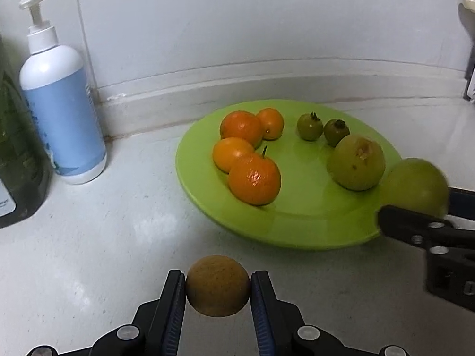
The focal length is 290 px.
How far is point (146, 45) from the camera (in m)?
0.278
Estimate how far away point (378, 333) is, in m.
0.151
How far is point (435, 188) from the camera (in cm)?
14.1
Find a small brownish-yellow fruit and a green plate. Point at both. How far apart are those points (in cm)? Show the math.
Small brownish-yellow fruit: pixel (218, 292), depth ≈ 11.0 cm
Green plate: pixel (297, 224), depth ≈ 20.5 cm
Gap in the image plane ≈ 6.1 cm
Depth gap = 20.5 - 11.0 = 9.5 cm
Distance = √(gap in the image plane² + depth gap²) = √(6.1² + 9.5²) = 11.3 cm
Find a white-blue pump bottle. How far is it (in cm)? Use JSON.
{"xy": [59, 106], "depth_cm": 20.6}
